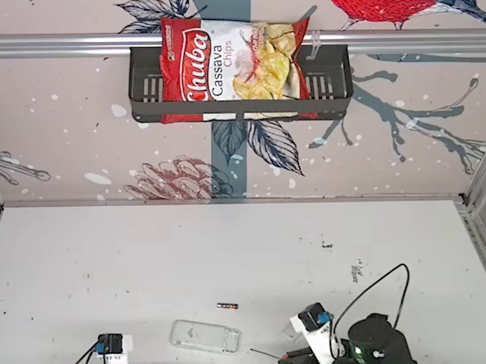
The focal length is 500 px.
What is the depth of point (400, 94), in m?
1.075
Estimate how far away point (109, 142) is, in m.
1.147
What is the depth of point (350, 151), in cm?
118.1
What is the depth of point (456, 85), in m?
1.049
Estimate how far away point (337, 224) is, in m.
1.194
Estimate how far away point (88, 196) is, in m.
1.267
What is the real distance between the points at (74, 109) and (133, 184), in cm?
23.5
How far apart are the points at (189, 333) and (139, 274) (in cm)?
19.7
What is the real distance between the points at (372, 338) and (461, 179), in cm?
77.0
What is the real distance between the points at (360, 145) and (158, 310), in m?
0.601
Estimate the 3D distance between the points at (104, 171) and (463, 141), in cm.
84.3
